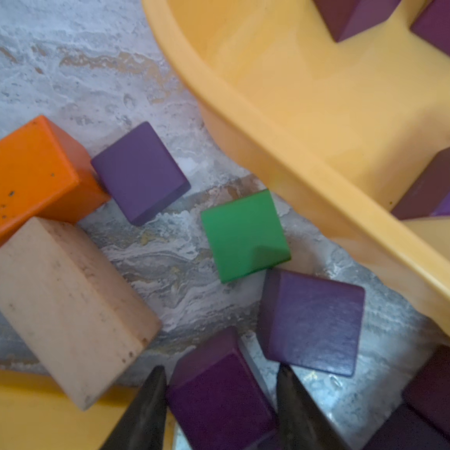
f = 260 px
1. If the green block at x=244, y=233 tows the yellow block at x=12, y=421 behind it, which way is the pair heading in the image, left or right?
right
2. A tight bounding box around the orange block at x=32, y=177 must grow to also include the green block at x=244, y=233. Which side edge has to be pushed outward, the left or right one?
right
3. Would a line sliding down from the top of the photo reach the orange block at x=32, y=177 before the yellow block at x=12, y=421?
yes
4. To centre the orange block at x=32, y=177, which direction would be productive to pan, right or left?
left
